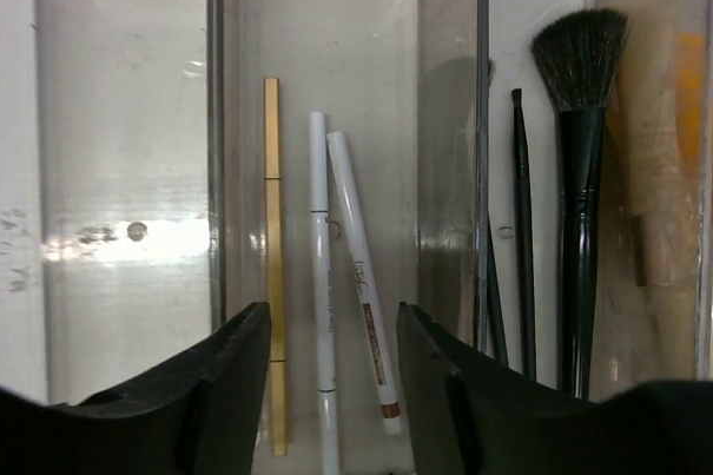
Which half of the picture (left or right) would you mask so that the beige tube disappears? Return JSON. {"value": "right"}
After a left-right mirror of this image, would the beige tube sit in the left or right half? Return JSON. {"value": "left"}
